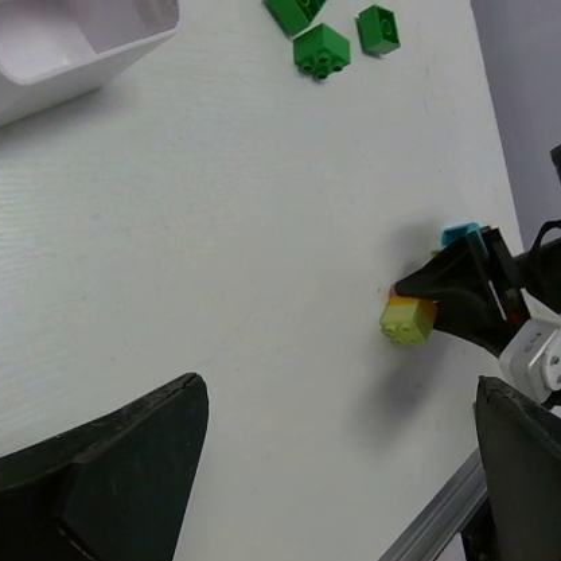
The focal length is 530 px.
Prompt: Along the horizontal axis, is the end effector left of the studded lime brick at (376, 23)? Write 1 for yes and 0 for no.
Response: 1

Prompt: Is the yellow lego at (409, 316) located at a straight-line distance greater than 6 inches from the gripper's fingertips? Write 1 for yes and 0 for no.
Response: 1

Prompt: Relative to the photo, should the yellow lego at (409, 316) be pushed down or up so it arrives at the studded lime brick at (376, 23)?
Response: up

